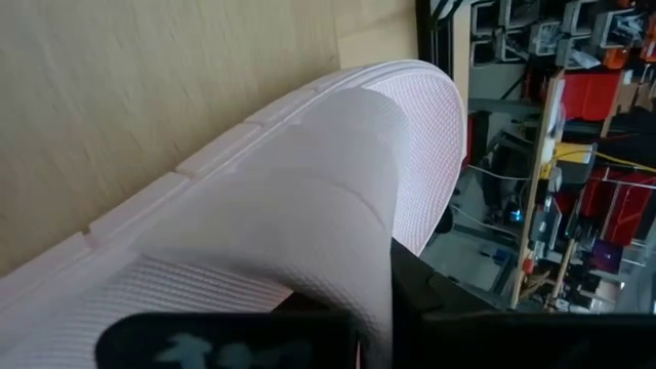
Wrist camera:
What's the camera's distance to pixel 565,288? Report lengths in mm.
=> 3436 millimetres
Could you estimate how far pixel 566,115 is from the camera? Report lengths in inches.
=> 79.4 inches
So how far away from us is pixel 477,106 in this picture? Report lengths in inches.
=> 99.4 inches
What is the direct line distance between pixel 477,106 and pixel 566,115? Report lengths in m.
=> 0.628 metres
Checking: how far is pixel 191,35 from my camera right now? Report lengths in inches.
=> 8.9 inches
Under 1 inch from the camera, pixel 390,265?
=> No
